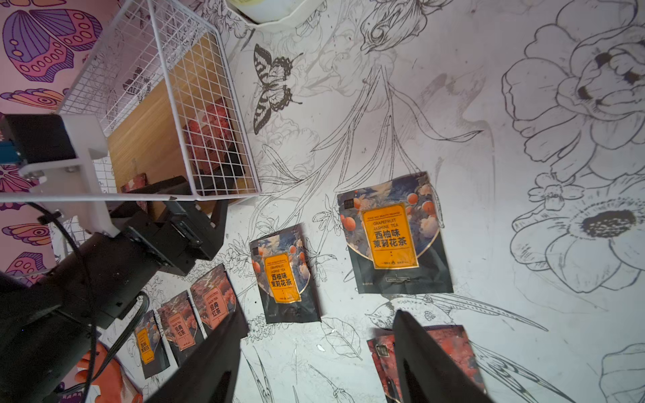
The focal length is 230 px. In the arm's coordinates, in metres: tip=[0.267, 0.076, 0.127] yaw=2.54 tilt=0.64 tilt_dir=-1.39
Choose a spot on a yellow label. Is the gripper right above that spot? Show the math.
Yellow label: at (386, 224)
Going straight down, the gripper lands at: (380, 256)
Offset right in the picture ≈ 0.006 m
Offset up in the picture ≈ 0.027 m
Picture right, in the arm's axes = (cos(yaw), sin(yaw)) = (cos(2.54), sin(2.54)) = (-0.824, 0.566)
Picture up, in the arm's axes = (-sin(yaw), cos(yaw)) = (-0.566, -0.824)
Move = offset right × picture right + offset up × picture up = 0.006 × (-0.824, 0.566) + 0.027 × (-0.566, -0.824) = (-0.020, -0.019) m
Target = tip + move = (0.267, 0.076) + (-0.020, -0.019) = (0.247, 0.057) m
Distance to move = √((-0.020)² + (-0.019)²) = 0.028 m
Lined up (within 0.02 m)? 0.028 ≥ 0.02, so no
